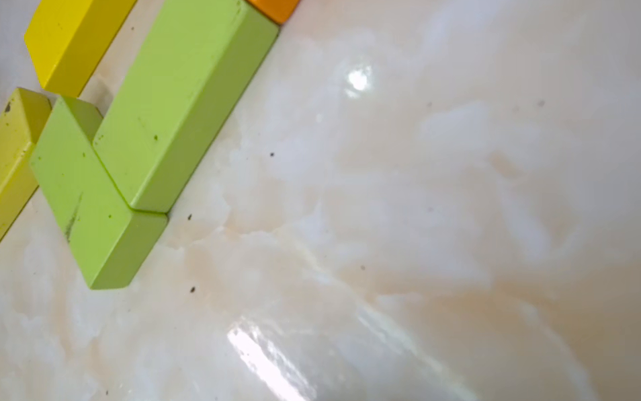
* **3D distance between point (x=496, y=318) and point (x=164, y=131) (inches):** 3.4
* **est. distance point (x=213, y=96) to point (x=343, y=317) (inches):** 2.4
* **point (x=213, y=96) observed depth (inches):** 4.6
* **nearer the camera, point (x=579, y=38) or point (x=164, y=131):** point (x=579, y=38)
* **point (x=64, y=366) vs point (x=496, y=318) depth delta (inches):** 2.4
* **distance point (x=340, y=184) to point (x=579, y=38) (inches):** 1.9
